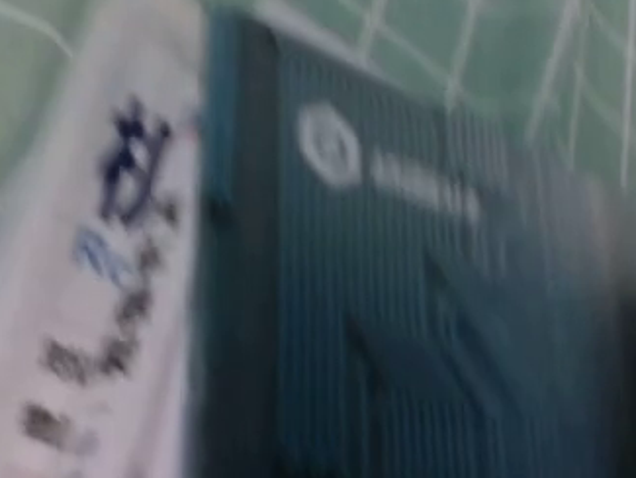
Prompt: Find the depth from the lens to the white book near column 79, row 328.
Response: approx. 28.0 cm

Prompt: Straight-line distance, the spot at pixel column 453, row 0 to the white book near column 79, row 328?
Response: approx. 21.1 cm

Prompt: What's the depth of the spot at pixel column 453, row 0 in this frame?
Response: approx. 42.8 cm

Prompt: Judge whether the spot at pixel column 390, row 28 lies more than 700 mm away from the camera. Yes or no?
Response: no

